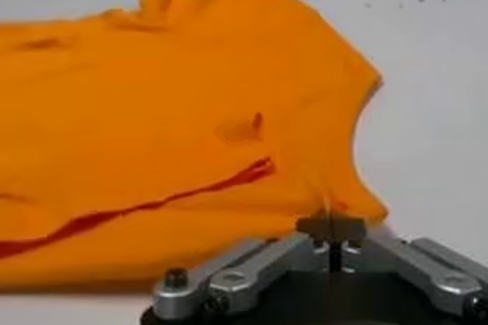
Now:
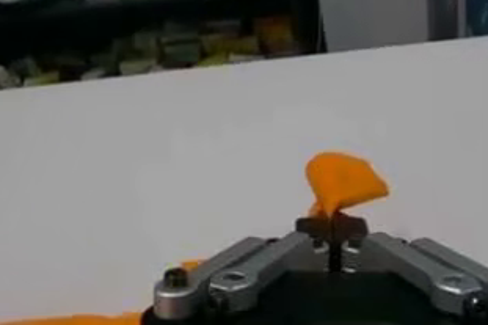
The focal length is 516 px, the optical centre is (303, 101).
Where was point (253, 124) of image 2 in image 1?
out of view
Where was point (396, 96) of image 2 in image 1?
out of view
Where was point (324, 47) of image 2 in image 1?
hidden
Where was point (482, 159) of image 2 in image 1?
out of view
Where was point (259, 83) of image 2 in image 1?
out of view
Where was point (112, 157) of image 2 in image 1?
out of view
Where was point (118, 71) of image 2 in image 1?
hidden
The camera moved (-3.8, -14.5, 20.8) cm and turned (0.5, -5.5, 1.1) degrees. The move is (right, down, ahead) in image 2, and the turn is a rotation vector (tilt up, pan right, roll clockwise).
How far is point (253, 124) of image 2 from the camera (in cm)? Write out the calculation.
Same point in image 1: out of view, so can't triangulate
Estimated depth ≈ 38.2 cm
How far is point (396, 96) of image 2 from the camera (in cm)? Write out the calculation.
Same point in image 1: out of view, so can't triangulate
Estimated depth ≈ 37.8 cm
